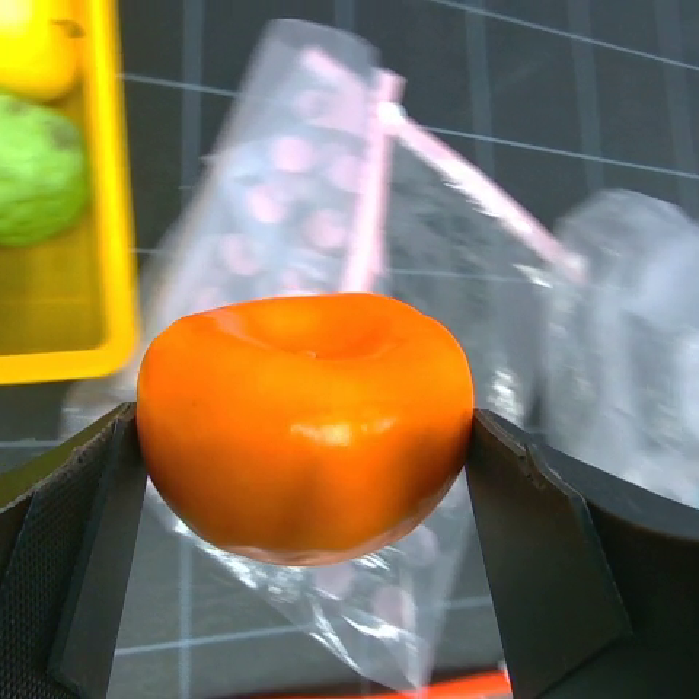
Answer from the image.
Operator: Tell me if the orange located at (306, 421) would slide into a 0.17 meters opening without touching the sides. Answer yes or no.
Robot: Yes.
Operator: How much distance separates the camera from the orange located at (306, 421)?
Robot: 0.105 meters.
